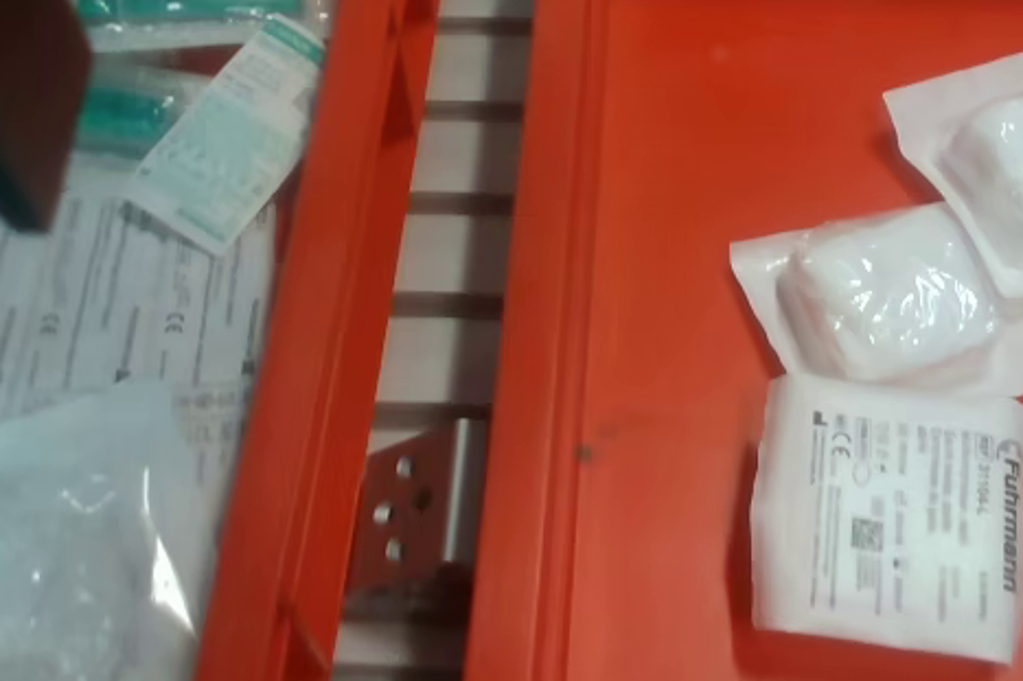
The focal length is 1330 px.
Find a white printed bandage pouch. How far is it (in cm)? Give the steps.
Pixel: (894, 493)
Opposite edges: (877, 643), (909, 393)
Size in the image = sqrt((909 - 877)^2 + (643 - 393)^2) = 252 px
True size: about 6.8 cm
Distance = focal length * true size / size in the image = 1330 * 6.8 / 252 = 35.9 cm
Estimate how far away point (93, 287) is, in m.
0.415
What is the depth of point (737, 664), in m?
0.365
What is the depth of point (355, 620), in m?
0.374
